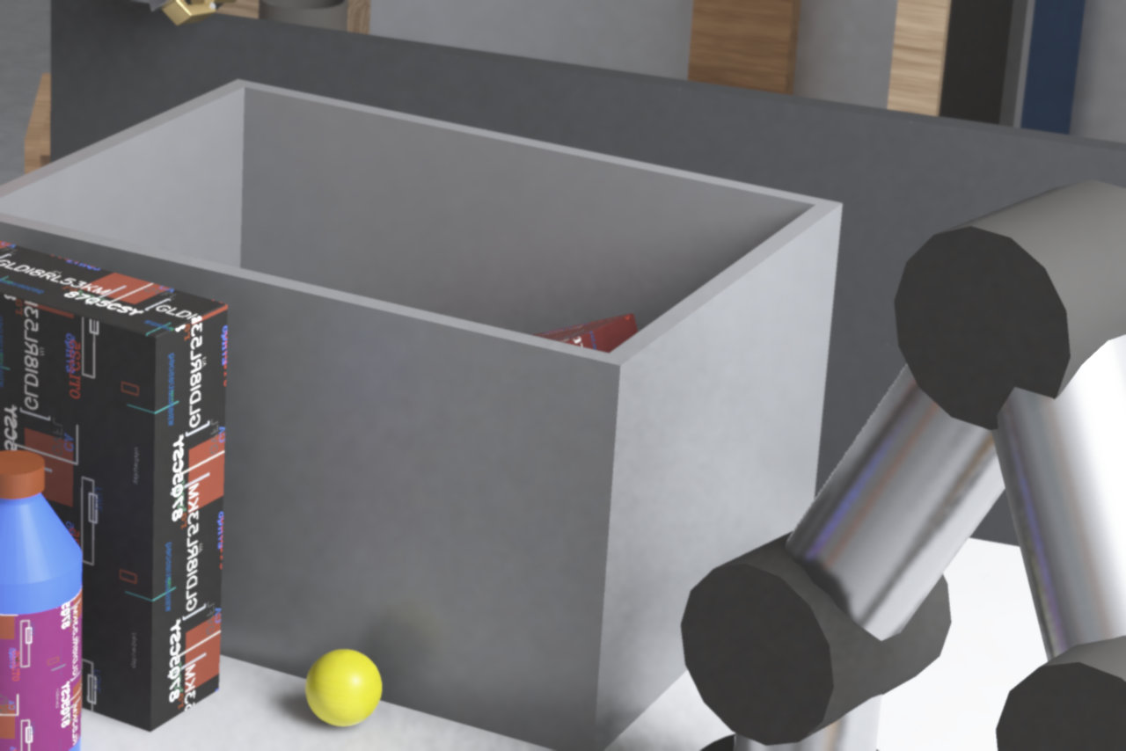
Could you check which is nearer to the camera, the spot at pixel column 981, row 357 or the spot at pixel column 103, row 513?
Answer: the spot at pixel column 981, row 357
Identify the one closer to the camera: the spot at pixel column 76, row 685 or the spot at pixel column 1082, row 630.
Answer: the spot at pixel column 1082, row 630
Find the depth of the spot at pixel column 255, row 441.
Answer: approximately 1.71m
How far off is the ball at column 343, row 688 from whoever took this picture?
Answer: approximately 1.67m
